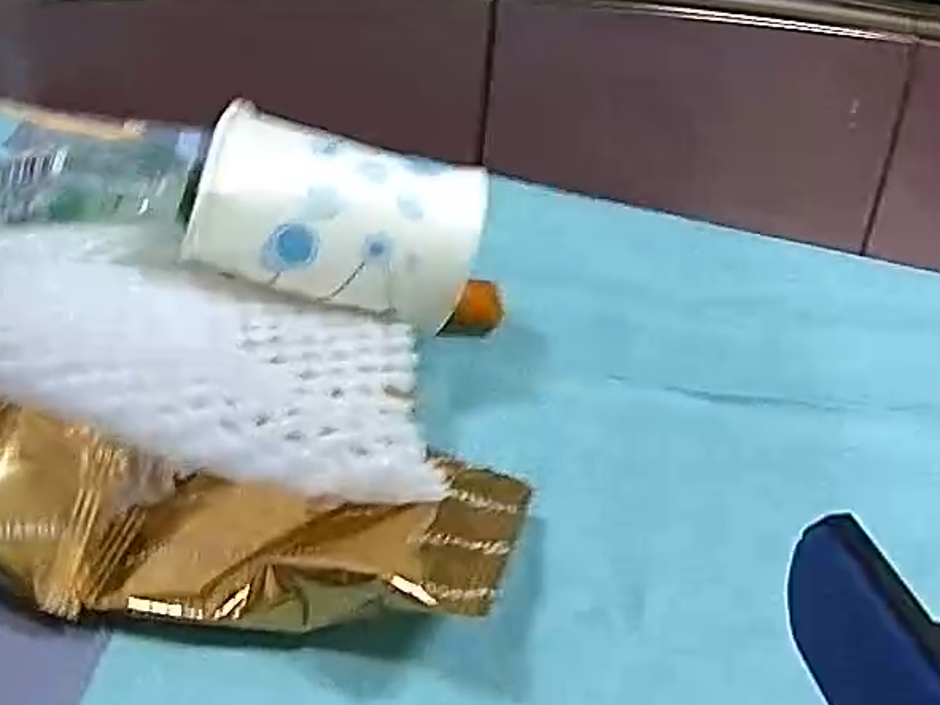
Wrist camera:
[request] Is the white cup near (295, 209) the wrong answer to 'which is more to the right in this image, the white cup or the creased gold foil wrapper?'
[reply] no
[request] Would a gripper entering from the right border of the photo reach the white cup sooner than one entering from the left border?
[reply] no
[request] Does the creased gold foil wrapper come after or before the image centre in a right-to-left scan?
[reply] after
